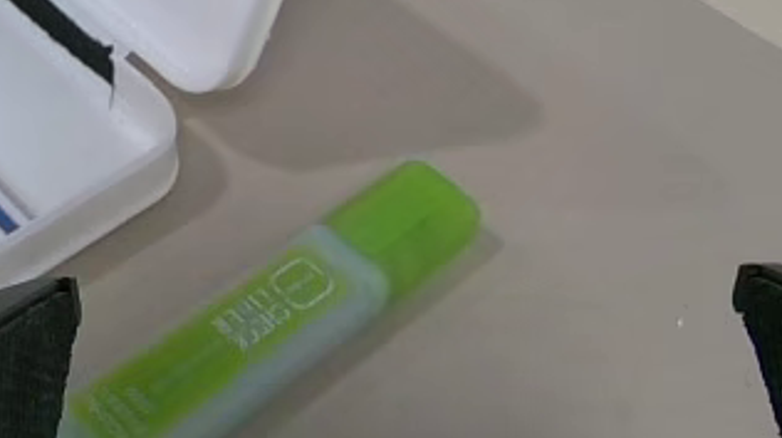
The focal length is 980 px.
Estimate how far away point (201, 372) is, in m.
0.190
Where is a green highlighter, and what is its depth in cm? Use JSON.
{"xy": [157, 412], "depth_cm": 18.3}
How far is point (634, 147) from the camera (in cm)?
26.3
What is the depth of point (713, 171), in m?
0.259
